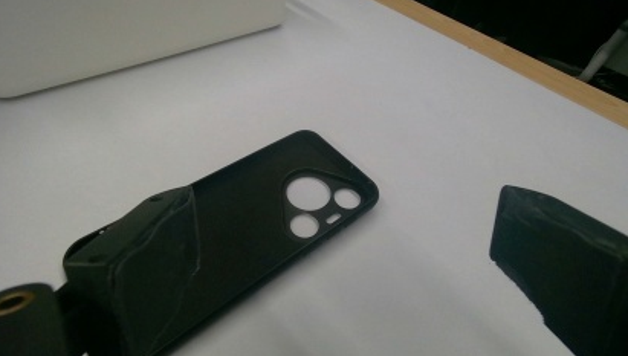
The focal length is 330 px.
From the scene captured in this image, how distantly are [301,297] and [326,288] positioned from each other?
0.046 ft

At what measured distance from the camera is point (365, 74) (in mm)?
317

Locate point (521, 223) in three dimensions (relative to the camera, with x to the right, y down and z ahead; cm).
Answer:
(5.1, 1.1, 8.1)

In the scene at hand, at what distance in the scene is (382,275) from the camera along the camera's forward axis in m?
0.187

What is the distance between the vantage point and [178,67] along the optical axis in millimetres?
293

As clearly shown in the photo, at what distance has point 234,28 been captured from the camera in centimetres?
32.0

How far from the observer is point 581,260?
66mm

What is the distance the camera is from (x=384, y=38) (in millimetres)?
367

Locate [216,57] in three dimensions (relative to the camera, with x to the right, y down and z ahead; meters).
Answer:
(-0.091, -0.113, 0.310)

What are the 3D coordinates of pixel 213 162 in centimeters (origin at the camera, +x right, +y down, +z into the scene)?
(-6.9, -1.0, 22.7)

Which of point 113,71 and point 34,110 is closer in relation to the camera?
point 34,110

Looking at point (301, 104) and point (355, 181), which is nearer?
point (355, 181)

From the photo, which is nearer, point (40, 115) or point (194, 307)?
point (194, 307)

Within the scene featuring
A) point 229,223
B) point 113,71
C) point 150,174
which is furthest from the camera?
point 113,71

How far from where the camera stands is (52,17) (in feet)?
0.736

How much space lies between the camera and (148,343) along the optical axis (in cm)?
6.7

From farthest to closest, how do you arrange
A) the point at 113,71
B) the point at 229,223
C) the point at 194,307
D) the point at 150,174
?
the point at 113,71, the point at 150,174, the point at 229,223, the point at 194,307

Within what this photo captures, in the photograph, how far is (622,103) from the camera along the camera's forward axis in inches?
14.41

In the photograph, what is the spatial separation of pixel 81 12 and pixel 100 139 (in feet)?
0.297

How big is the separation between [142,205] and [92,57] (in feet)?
0.787

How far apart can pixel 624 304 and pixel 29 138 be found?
30.3cm

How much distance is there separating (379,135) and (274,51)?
0.471 ft

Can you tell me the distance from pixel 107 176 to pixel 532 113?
350 mm
